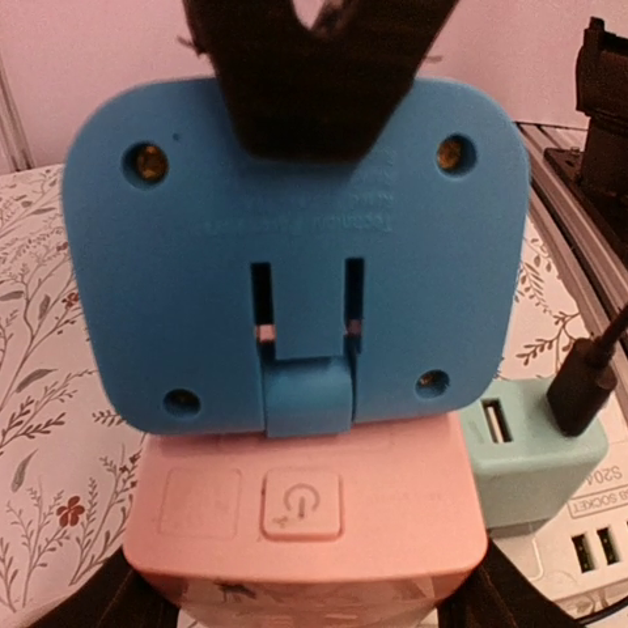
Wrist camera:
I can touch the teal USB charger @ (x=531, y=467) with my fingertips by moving five centimetres to the right, two centimetres up and zero centimetres back.
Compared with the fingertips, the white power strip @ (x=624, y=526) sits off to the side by ten centimetres to the right.
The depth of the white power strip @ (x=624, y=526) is ten centimetres.
